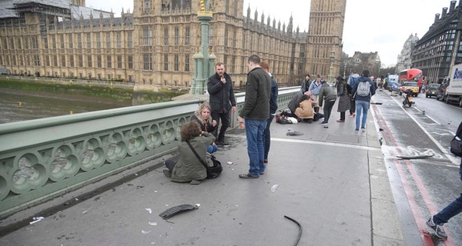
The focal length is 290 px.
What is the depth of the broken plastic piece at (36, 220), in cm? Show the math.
Opposite edges: (29, 223), (44, 217)
Actual size ≈ 18.7 cm
Size in the image = √((44 - 29)² + (223 - 217)²) = 16 px
Distance from the camera = focal length × actual size / size in the image = 290 × 18.7 / 16 = 338.9 cm
